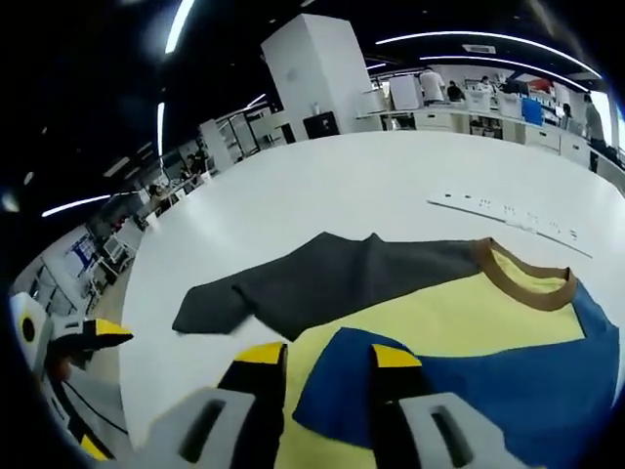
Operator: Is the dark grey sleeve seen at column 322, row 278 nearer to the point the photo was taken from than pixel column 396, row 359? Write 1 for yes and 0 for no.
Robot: 0
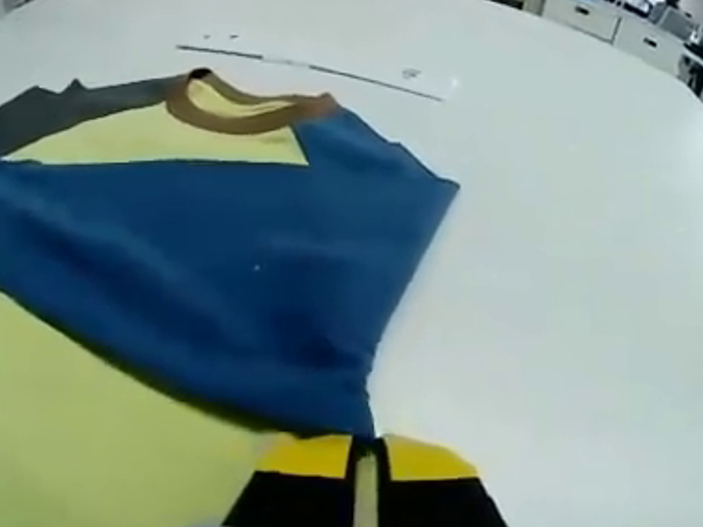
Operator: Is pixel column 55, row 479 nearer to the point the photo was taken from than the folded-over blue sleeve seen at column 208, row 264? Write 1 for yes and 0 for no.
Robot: 1
